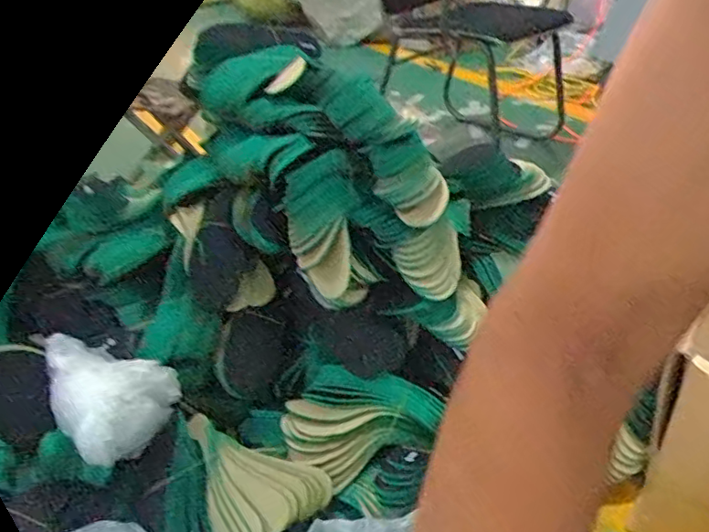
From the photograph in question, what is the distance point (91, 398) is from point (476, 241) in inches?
25.73

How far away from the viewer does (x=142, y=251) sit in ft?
3.640

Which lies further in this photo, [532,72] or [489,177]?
[532,72]

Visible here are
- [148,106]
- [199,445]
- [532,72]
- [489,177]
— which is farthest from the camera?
[532,72]

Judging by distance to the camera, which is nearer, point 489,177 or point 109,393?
point 109,393

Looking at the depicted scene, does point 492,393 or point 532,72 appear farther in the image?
point 532,72

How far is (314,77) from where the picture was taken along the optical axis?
1050mm

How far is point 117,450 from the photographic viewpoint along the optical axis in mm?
792

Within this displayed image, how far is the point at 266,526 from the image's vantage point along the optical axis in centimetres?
79.6

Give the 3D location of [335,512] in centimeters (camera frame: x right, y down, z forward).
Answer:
(-2.6, 33.6, 83.2)

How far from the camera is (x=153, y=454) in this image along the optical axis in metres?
0.844

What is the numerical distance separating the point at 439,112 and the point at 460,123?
0.167 metres

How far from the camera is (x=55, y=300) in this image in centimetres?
110.9

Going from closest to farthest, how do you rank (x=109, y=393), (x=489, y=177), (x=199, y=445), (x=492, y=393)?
(x=492, y=393), (x=109, y=393), (x=199, y=445), (x=489, y=177)

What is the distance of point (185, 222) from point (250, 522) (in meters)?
0.500

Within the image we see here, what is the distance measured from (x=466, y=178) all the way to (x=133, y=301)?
64.0 cm

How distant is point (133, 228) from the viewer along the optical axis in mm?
1105

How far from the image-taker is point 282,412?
908 millimetres

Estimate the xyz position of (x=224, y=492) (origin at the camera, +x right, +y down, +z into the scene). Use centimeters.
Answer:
(-17.2, 29.9, 80.6)

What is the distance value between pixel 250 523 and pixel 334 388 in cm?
24.6

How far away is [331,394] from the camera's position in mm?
956

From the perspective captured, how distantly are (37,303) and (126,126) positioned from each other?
642 mm

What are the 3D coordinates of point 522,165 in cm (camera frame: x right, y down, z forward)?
(29.4, -17.5, 106.6)
